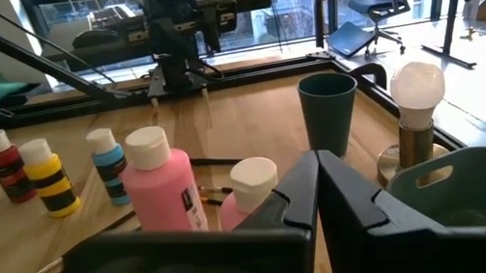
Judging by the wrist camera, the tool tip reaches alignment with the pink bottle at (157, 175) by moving down.
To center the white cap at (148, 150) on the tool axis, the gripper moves 11.2 cm left and 5.0 cm down.
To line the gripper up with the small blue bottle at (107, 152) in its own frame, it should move 22.9 cm left and 12.4 cm down.
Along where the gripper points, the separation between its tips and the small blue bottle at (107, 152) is 23.0 cm.
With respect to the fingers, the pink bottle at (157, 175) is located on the left.
